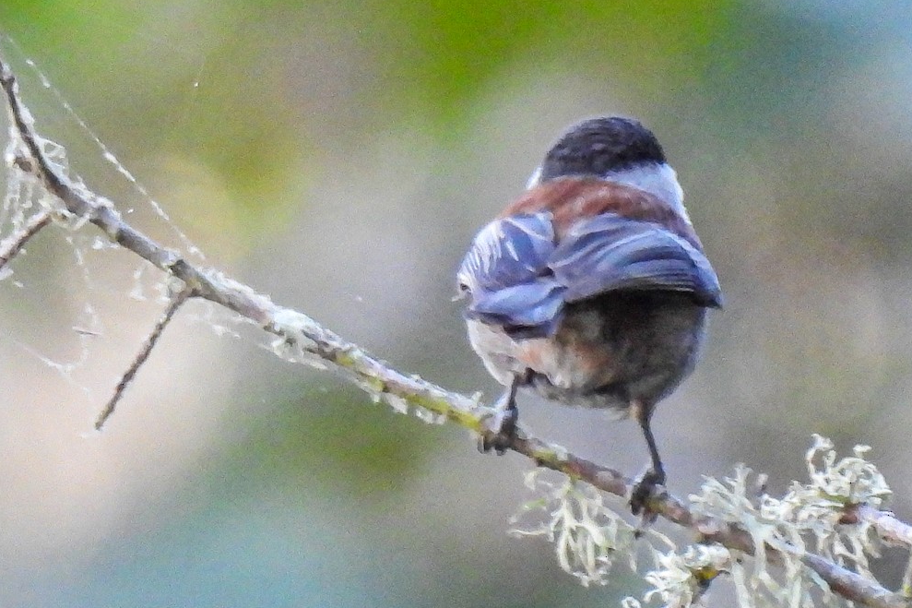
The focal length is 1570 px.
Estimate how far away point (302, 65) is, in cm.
38.0
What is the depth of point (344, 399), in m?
0.364
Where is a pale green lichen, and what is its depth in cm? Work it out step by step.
Position in the image: (574, 527)
Edge pixels: (525, 481), (633, 567)
Span in the image = √((633 - 525)² + (567 - 481)²) = 138 px
Actual span ≈ 2.4 cm
Distance from the camera = focal length × actual span / span in the image = 1570 × 2.4 / 138 = 27.3 cm
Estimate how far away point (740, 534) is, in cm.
25.4
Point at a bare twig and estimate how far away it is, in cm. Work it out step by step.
Position in the image: (142, 354)
Edge pixels: (96, 427), (185, 288)
Span in the image = √((185 - 96)² + (427 - 288)²) = 165 px
Actual span ≈ 2.6 cm
Distance from the camera = focal length × actual span / span in the image = 1570 × 2.6 / 165 = 24.7 cm
